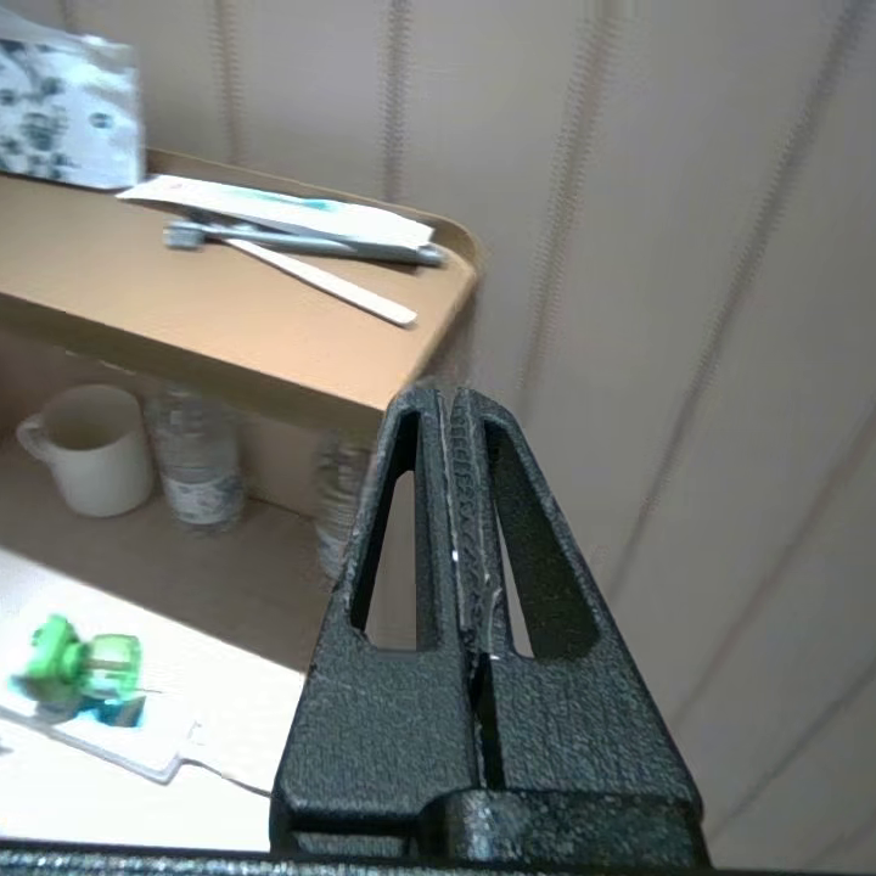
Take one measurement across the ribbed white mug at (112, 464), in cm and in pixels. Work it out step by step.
Physical span: about 13.0 cm
Edges: (59, 394), (141, 503)
Span in pixels = sqrt((141 - 59)^2 + (503 - 394)^2) = 136 px
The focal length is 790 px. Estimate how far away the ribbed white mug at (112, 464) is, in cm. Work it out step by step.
Distance = focal length * physical span / span in pixels = 790 * 13.0 / 136 = 75.5 cm
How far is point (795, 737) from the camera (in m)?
0.820
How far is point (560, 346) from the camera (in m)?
0.588
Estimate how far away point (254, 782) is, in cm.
60.2
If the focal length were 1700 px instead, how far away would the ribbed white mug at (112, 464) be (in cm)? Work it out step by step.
Distance = focal length * physical span / span in pixels = 1700 * 13.0 / 136 = 162.5 cm
